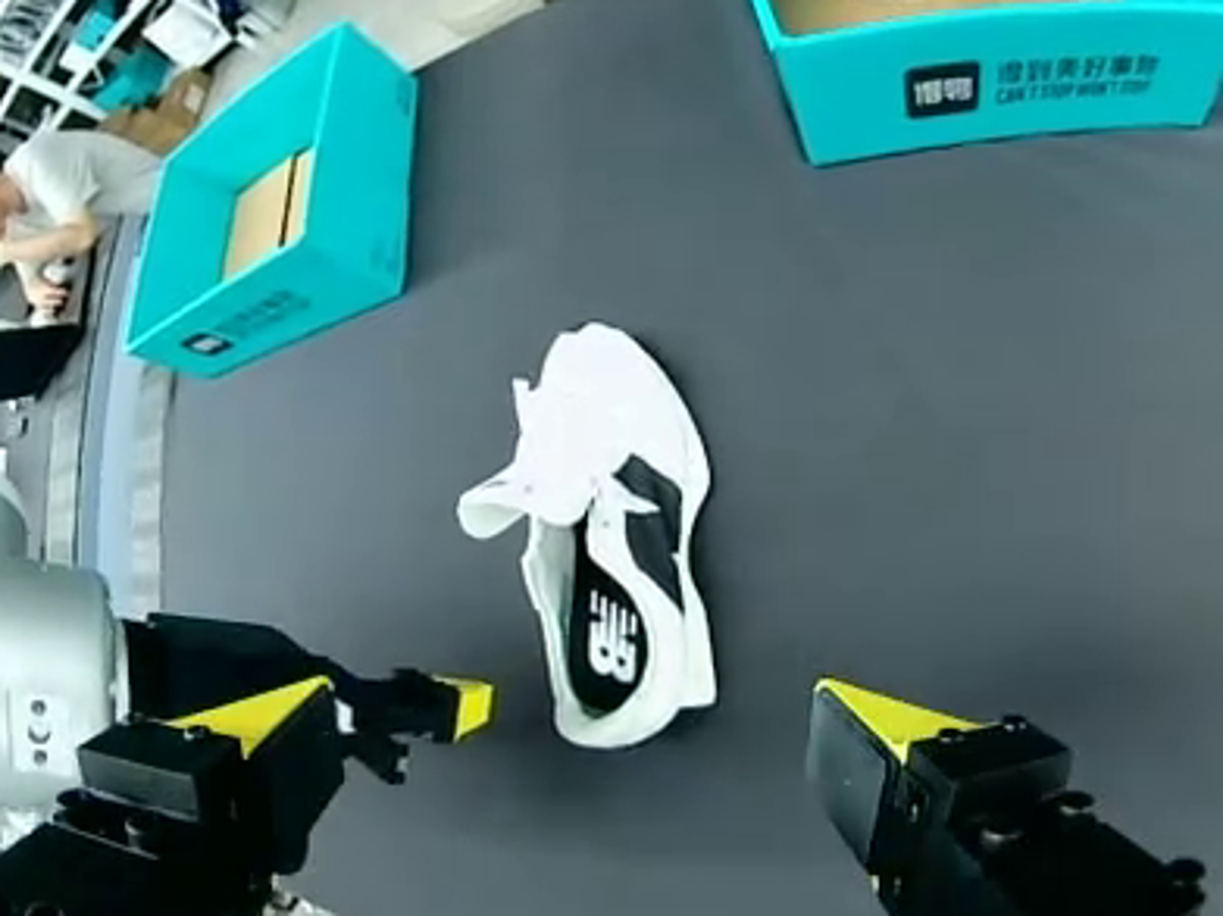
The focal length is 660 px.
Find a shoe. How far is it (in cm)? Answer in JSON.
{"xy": [605, 526], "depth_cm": 39.2}
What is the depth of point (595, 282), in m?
0.527
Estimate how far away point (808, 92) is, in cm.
37.0
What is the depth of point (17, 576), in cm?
16.4
